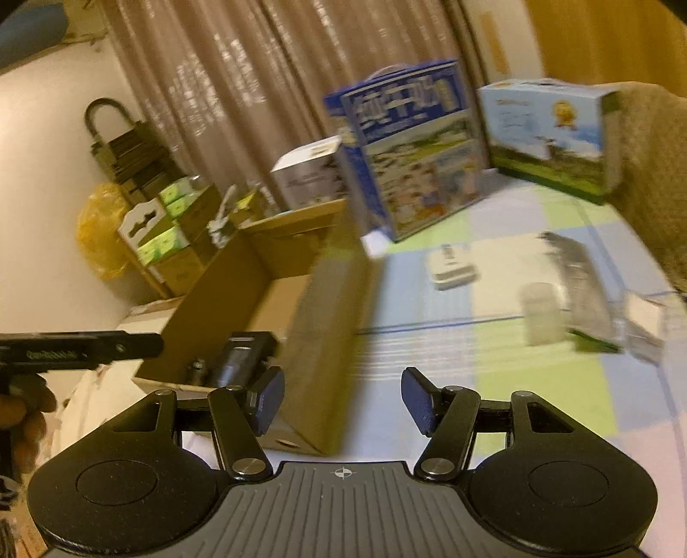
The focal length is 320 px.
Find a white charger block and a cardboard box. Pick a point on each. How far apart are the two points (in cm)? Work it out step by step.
White charger block: at (451, 268), depth ~ 42.3 cm
Cardboard box: at (554, 132), depth ~ 42.7 cm
Difference in the image plane ~ 34.4 cm
Depth difference = 42.7 - 42.3 = 0.4 cm
Straight-line distance = sqrt(difference in the image plane**2 + depth difference**2) = sqrt(34.4**2 + 0.4**2) = 34.4 cm
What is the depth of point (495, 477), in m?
0.050
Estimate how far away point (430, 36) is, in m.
1.018
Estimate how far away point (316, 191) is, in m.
0.577
